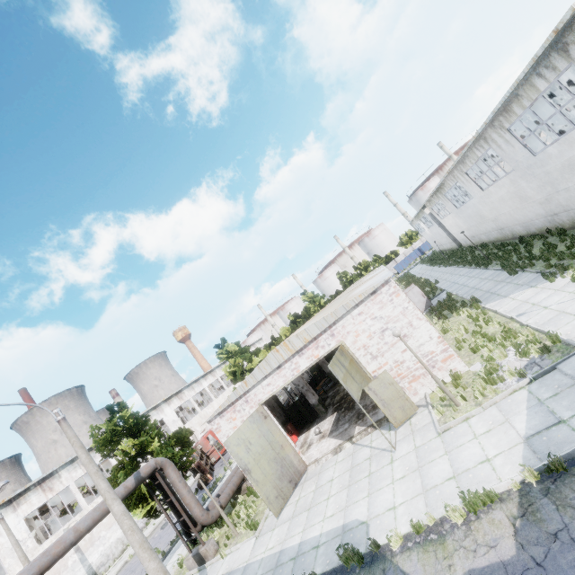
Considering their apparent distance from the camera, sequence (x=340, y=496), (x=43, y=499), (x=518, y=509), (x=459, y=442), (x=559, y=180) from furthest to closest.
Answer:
(x=43, y=499) → (x=559, y=180) → (x=340, y=496) → (x=459, y=442) → (x=518, y=509)

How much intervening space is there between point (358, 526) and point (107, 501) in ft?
26.8

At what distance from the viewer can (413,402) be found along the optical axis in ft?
38.8

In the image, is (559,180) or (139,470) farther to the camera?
(559,180)

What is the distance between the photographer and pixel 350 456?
12.7m

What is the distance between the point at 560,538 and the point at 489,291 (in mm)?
15883

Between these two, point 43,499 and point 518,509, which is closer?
point 518,509

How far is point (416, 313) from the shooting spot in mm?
12461

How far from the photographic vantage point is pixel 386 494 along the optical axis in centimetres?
911

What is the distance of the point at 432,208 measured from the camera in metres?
38.3

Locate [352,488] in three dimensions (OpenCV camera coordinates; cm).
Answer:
(241, 743, 1064)

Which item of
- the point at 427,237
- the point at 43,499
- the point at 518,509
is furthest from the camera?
the point at 427,237

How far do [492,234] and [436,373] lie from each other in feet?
72.6

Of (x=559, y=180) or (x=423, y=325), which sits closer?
(x=423, y=325)

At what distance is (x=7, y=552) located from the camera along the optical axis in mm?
21672

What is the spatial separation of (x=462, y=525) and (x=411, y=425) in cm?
497

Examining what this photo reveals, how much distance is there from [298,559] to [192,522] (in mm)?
8331

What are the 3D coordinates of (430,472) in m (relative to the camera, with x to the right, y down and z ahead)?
(4.30, 5.53, 8.62)

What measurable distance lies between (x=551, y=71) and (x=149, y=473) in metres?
24.6

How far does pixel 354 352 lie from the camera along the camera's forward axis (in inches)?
528

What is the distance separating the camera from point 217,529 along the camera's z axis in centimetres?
1533

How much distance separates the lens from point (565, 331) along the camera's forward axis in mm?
9820

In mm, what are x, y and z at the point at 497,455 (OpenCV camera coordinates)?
(5478, 4376, 7508)
